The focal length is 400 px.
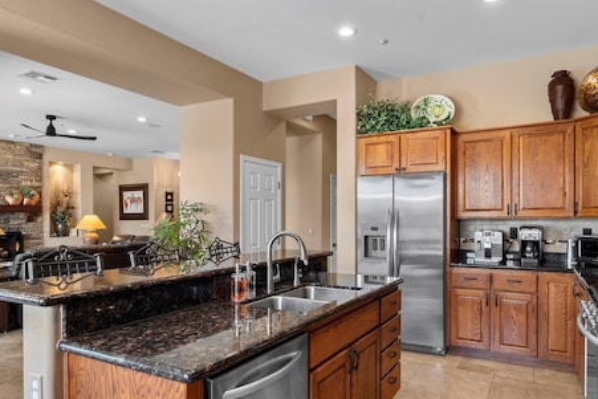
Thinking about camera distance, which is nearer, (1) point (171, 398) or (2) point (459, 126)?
(1) point (171, 398)

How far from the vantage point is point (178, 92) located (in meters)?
4.46

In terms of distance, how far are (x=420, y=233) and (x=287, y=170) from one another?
3.46 metres

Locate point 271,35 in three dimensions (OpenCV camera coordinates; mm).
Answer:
(-250, -1514, 3838)

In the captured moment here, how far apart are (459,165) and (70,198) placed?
29.6 feet

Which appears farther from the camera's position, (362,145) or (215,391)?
(362,145)

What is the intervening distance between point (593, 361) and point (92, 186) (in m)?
10.4

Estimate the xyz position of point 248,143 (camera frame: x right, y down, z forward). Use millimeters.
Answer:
(-597, -660, 4934)

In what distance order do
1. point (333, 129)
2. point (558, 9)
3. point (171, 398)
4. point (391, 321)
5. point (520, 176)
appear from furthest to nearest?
1. point (333, 129)
2. point (520, 176)
3. point (558, 9)
4. point (391, 321)
5. point (171, 398)

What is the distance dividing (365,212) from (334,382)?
2.62 meters

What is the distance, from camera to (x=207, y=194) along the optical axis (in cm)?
489

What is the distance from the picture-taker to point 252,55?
14.2ft

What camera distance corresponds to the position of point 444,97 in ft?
14.7

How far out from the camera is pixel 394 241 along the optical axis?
410cm

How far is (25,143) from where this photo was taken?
28.7 ft

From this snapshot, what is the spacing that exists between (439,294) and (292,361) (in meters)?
2.75

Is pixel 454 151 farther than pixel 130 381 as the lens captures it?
Yes

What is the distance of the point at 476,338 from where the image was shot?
3.76 metres

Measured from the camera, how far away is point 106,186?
37.4 feet

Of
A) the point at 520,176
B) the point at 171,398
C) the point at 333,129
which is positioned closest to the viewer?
the point at 171,398

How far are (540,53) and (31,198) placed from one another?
9.34 m

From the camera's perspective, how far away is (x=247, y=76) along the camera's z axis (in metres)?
4.93

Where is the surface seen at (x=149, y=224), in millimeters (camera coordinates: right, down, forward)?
(-3875, 675, 10677)
